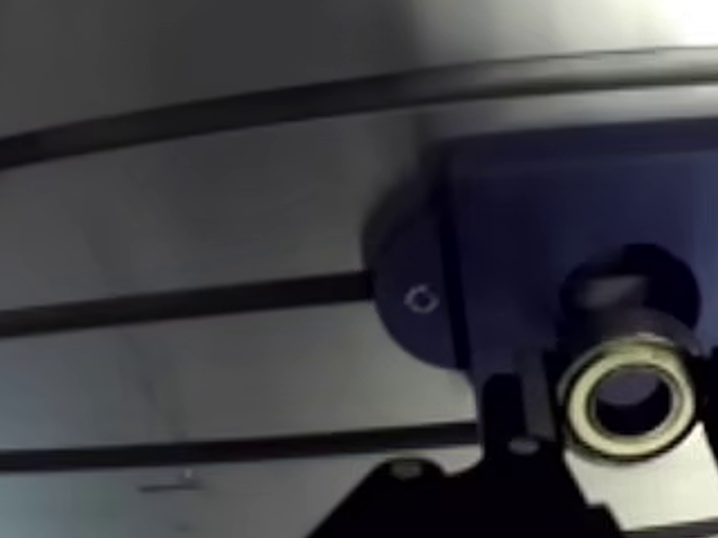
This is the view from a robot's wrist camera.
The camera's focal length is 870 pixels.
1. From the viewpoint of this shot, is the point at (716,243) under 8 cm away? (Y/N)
N
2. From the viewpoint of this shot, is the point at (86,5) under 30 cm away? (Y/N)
Y
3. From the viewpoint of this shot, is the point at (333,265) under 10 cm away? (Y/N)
N
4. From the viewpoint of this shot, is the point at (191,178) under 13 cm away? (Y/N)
N
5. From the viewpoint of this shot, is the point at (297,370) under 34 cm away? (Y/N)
Y
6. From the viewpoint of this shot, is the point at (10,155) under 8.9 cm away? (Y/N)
N
